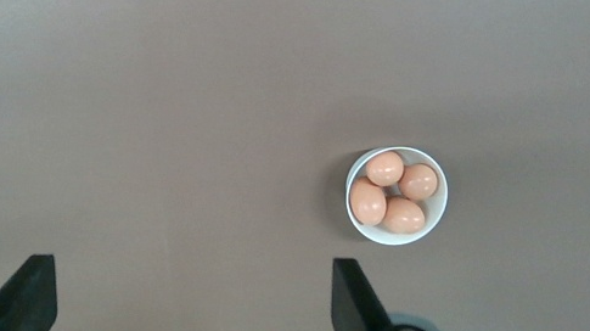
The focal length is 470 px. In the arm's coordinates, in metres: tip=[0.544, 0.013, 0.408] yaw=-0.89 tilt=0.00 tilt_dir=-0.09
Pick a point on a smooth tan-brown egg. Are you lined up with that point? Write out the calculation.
Smooth tan-brown egg: at (403, 217)
Spot straight below the gripper: (216, 108)
Offset right in the picture ~ 0.215 m
Offset up in the picture ~ -0.124 m
Picture right, in the arm's axes = (cos(yaw), sin(yaw)) = (cos(-0.89), sin(-0.89)) = (0.629, -0.777)
Picture up, in the arm's axes = (-sin(yaw), cos(yaw)) = (0.777, 0.629)
Move = offset right * picture right + offset up * picture up = 0.215 * (0.629, -0.777) + (-0.124) * (0.777, 0.629) = (0.039, -0.245) m
Goal = tip + move = (0.544, 0.013) + (0.039, -0.245) = (0.583, -0.232) m
Distance to move = sqrt(0.039**2 + (-0.245)**2) = 0.248 m
Lined up (within 0.02 m)? 0.248 >= 0.02, so no
